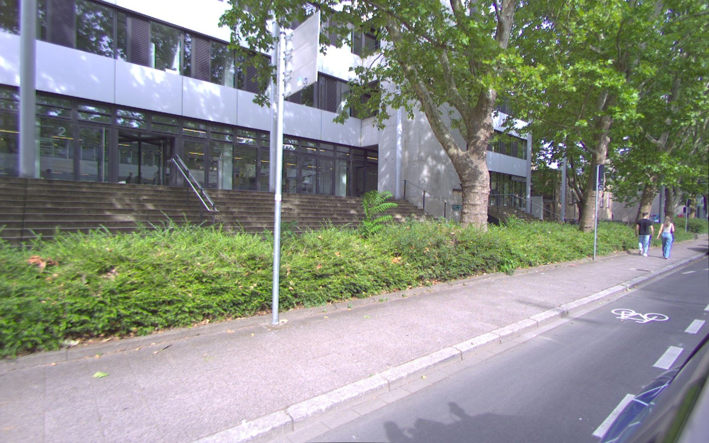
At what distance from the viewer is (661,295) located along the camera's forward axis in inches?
293

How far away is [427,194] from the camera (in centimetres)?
1987

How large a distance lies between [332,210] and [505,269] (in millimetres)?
7638

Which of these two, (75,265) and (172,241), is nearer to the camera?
(75,265)

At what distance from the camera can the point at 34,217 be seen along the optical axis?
27.7ft

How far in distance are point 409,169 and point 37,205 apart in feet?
51.6

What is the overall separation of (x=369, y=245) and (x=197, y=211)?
6559mm

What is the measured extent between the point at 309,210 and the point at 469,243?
752cm

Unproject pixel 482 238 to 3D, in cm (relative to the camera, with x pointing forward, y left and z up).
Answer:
(792, -286, -45)

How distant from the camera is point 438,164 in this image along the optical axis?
20.1m

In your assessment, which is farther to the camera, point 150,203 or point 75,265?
point 150,203

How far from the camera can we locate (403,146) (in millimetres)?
20126

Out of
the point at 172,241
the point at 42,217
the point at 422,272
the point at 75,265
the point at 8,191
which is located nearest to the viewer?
the point at 75,265

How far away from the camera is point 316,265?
564 cm

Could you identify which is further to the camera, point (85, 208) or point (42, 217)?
point (85, 208)

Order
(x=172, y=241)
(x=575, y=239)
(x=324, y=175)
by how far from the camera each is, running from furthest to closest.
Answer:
(x=324, y=175) > (x=575, y=239) > (x=172, y=241)

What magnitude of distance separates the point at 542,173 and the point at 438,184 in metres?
37.0

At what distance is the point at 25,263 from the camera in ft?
12.4

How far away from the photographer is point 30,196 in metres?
9.09

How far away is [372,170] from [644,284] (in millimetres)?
19159

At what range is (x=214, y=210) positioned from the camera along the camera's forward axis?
11.4 meters

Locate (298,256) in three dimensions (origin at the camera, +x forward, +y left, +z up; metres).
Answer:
(5.92, 0.83, -0.62)

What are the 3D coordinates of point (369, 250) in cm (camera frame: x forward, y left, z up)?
(648, -35, -56)
